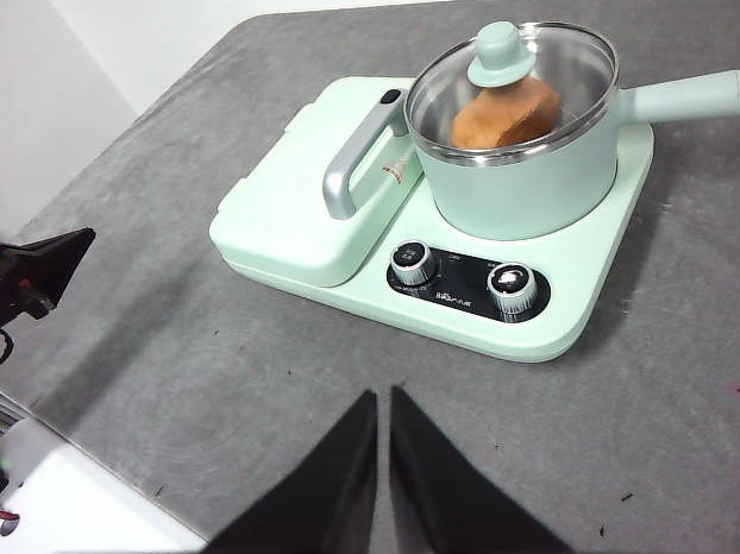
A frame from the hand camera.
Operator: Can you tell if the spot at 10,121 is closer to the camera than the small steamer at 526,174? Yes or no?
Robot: no
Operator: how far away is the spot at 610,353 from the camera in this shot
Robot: about 0.396 m
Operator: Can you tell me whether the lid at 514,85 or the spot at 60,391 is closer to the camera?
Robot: the lid at 514,85
